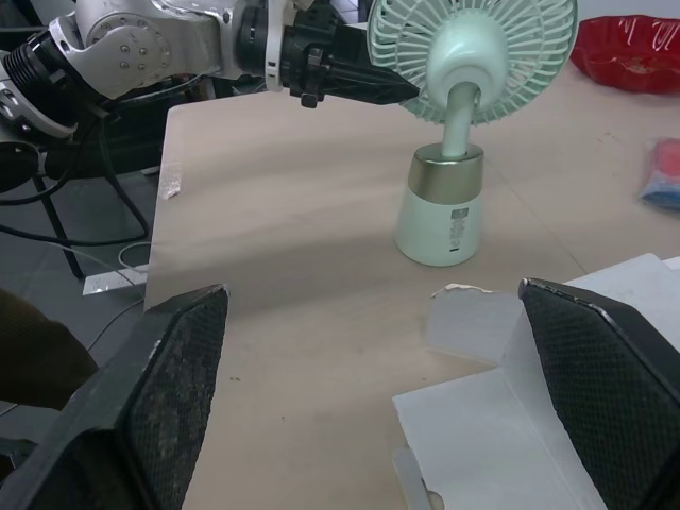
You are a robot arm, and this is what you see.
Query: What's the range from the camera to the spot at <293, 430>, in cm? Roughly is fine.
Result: about 27 centimetres
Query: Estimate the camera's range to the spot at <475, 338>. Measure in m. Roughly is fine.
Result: about 0.29 metres
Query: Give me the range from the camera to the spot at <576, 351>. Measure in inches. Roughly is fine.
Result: about 3 inches
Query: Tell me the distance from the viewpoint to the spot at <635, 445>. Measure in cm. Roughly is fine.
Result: about 6 centimetres
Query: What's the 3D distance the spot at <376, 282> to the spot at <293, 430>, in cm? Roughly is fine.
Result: about 14 centimetres
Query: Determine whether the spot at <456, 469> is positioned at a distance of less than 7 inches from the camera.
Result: no
